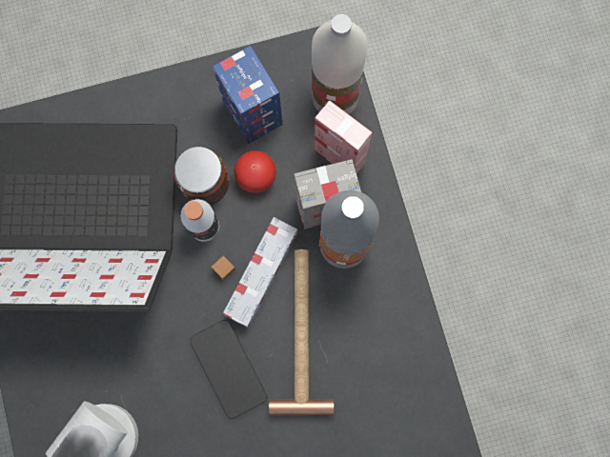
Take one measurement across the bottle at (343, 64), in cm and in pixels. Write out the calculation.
True size: about 8.4 cm
Endpoints: (312, 64), (363, 64)
Size in the image = 363 - 312 = 51 px
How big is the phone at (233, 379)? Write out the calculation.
True size: about 16.0 cm
Endpoints: (207, 327), (249, 409)
Size in the image = sqrt((249 - 207)^2 + (409 - 327)^2) = 92 px
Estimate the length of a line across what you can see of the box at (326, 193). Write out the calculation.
True size: about 10.1 cm
Endpoints: (297, 201), (358, 186)
Size in the image = sqrt((358 - 297)^2 + (201 - 186)^2) = 63 px
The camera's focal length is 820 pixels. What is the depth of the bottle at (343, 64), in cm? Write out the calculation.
Depth = focal length * true size / size in the image = 820 * 8.4 / 51 = 135.1 cm
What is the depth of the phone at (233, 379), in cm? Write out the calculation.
Depth = focal length * true size / size in the image = 820 * 16.0 / 92 = 142.6 cm
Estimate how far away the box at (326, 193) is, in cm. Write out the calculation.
Depth = focal length * true size / size in the image = 820 * 10.1 / 63 = 131.5 cm
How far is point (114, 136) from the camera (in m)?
1.51
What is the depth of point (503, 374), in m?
2.15
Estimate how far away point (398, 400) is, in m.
1.43
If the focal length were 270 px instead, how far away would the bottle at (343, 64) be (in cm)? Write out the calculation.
Depth = focal length * true size / size in the image = 270 * 8.4 / 51 = 44.5 cm
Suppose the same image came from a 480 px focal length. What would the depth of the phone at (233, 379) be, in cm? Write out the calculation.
Depth = focal length * true size / size in the image = 480 * 16.0 / 92 = 83.5 cm
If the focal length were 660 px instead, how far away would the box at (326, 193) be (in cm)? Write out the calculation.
Depth = focal length * true size / size in the image = 660 * 10.1 / 63 = 105.8 cm
